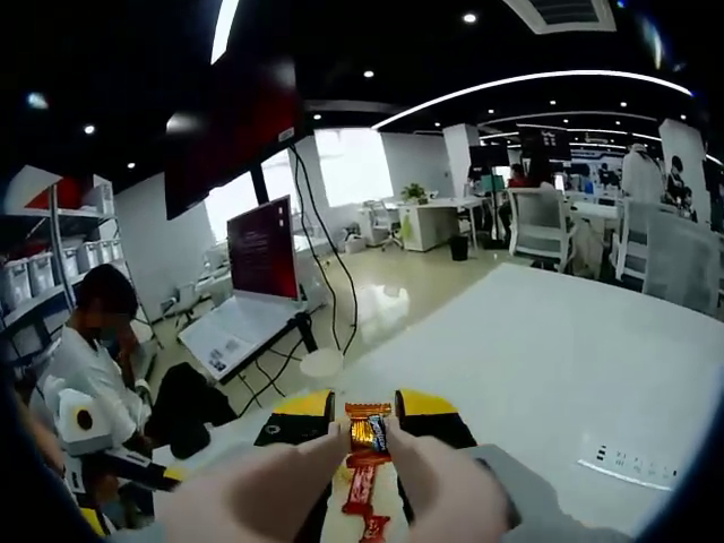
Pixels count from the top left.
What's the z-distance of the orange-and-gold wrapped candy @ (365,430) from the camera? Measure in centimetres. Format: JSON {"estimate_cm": 10}
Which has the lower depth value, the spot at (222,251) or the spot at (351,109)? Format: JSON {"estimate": "spot at (222,251)"}
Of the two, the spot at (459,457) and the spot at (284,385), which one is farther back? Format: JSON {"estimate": "spot at (284,385)"}
